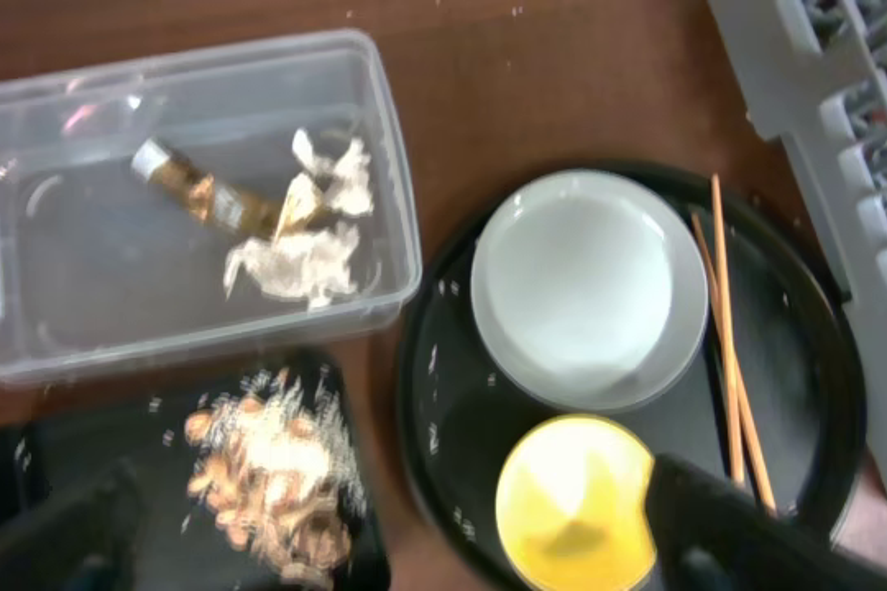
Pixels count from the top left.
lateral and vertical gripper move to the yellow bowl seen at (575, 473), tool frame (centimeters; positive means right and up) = [13, -23]
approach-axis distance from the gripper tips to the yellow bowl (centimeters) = 24
